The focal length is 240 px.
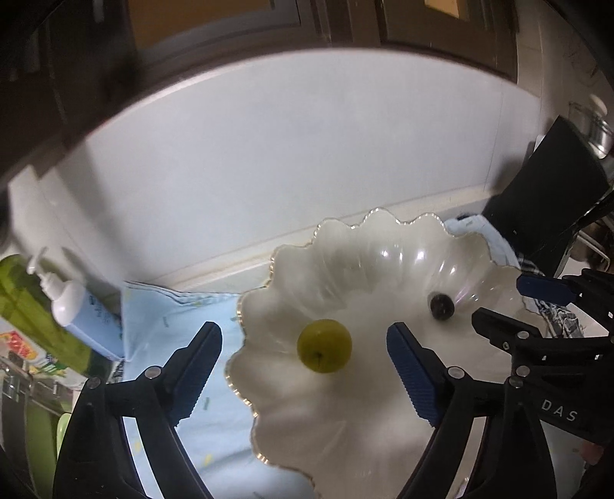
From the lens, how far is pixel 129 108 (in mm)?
125

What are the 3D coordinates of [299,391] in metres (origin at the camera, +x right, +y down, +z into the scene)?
(-0.004, 0.114, 0.185)

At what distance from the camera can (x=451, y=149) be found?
0.785ft

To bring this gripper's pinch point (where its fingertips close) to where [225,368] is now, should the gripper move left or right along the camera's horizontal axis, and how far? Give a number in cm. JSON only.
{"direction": "left", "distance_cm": 5.7}

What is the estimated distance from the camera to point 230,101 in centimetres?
15.2

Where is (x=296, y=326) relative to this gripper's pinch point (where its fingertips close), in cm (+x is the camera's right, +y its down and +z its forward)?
(-0.8, 3.0, 9.6)

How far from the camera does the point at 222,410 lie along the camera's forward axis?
19.1cm

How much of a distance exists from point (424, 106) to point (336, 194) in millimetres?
147

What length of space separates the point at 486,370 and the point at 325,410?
158mm

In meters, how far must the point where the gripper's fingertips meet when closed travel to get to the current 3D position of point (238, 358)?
0.073

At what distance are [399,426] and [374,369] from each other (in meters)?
0.061

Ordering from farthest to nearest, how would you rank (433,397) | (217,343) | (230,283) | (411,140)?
(230,283) > (411,140) > (217,343) > (433,397)

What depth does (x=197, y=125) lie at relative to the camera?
157 mm

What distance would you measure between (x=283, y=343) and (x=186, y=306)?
138 mm

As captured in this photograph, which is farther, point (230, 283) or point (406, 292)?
point (230, 283)

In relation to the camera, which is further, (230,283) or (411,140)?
(230,283)

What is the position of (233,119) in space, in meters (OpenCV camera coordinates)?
(-0.058, -0.117, 0.164)

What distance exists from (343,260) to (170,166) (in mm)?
199

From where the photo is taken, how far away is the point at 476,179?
0.944 feet

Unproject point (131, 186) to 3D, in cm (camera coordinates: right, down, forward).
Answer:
(-16.1, -6.9, 16.9)

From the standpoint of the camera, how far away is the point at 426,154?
239mm

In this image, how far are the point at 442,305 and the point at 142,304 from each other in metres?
0.340

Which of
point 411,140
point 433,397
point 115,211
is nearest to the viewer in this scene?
point 433,397

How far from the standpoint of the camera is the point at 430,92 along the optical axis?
17.9 cm

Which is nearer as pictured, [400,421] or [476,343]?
[400,421]

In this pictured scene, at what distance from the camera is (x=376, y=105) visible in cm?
18.4

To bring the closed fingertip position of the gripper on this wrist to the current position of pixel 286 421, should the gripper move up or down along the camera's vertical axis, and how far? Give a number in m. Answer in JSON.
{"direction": "down", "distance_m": 0.089}
